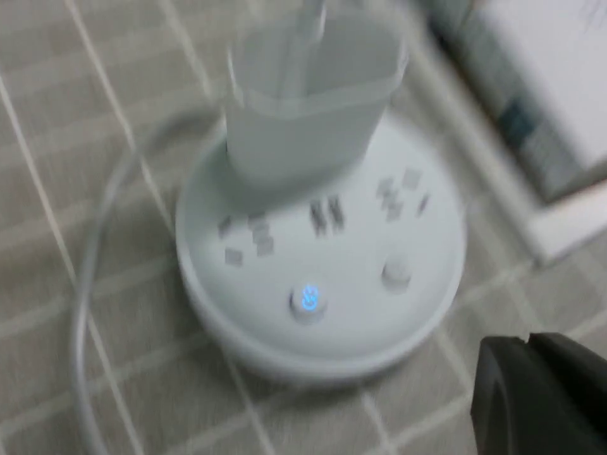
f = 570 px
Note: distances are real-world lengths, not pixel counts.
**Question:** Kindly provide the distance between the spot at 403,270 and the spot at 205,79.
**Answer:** 159 mm.

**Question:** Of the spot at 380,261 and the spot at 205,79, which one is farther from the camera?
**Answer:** The spot at 205,79.

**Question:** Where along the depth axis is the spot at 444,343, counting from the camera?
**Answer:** 275 mm.

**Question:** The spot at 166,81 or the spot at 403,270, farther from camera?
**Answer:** The spot at 166,81.

